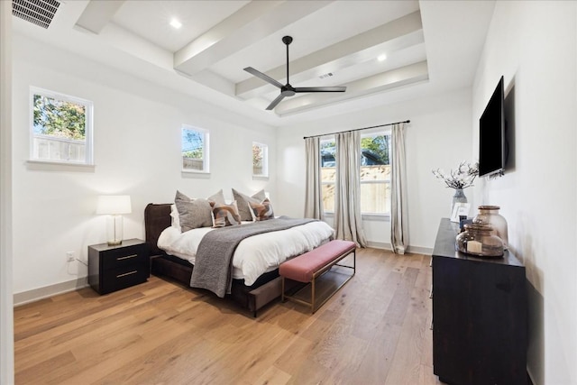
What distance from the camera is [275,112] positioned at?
5.28 meters

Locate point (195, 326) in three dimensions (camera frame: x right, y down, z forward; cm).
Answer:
(-82, 117, 216)

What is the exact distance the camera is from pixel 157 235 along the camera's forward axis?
11.6ft

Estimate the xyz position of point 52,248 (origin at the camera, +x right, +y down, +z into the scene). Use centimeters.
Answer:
(-264, 63, 277)

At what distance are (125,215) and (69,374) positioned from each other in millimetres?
2148

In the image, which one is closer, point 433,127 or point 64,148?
point 64,148

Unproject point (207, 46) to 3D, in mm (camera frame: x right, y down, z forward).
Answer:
(-932, -1687, 2855)

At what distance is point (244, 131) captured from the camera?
5.33m

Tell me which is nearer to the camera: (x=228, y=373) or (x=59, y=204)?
(x=228, y=373)

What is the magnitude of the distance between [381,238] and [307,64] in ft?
11.1

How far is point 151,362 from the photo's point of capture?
172cm

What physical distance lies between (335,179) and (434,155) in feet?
5.96

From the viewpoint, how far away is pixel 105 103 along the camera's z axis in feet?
10.5

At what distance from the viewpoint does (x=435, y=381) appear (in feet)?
5.03

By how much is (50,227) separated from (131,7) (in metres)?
2.51

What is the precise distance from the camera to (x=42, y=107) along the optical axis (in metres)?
2.77

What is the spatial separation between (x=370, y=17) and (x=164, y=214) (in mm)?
3617

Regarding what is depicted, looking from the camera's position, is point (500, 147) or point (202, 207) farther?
point (202, 207)

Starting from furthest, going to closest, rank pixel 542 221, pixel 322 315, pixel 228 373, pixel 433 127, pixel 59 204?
pixel 433 127
pixel 59 204
pixel 322 315
pixel 228 373
pixel 542 221

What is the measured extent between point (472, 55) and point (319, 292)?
3.32 metres

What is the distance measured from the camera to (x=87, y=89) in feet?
10.0

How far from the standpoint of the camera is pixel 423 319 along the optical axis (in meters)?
2.26

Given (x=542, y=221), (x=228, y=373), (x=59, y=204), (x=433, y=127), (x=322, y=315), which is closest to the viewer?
(x=542, y=221)
